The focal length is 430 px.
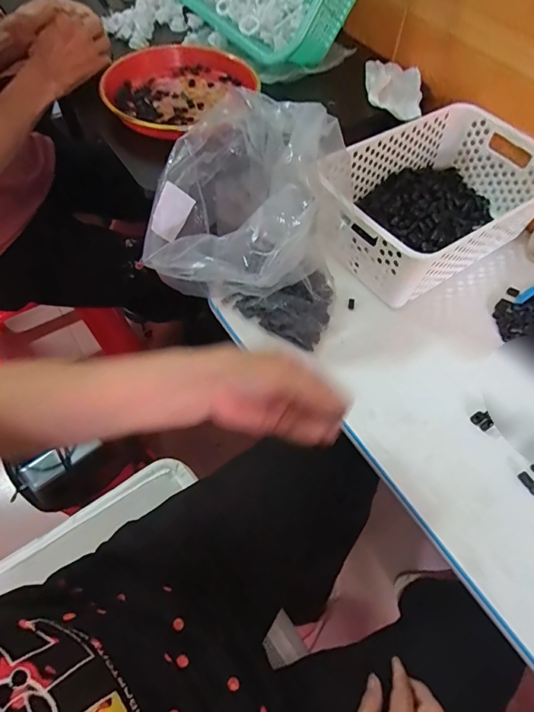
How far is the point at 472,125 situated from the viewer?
26.69 inches

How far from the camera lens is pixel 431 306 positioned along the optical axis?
0.584 meters

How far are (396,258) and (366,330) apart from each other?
0.330 ft

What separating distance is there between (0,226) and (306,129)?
1.691 ft

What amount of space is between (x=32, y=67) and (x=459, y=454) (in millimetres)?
742

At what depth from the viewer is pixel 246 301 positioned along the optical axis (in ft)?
1.769

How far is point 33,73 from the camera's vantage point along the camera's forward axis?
58.1 centimetres

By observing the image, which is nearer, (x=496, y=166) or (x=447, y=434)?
(x=447, y=434)

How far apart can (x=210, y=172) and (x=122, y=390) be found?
0.335m

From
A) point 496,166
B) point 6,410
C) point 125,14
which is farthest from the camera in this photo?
point 125,14

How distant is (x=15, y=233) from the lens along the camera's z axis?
0.706m

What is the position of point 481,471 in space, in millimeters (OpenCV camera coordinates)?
(231, 124, 462)

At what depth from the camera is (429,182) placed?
2.236 feet

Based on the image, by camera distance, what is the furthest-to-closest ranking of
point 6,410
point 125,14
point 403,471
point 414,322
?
point 125,14
point 414,322
point 403,471
point 6,410

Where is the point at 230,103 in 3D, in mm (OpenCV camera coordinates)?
(-44, -305, 521)

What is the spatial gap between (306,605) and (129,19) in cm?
105.2

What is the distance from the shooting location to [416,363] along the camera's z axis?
21.23 inches

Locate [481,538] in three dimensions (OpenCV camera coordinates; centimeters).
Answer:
(21.5, 18.3, 43.1)

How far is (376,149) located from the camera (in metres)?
0.618

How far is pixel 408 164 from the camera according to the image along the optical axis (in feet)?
2.245

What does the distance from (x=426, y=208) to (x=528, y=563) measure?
471mm

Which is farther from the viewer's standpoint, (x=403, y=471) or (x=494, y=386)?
(x=494, y=386)
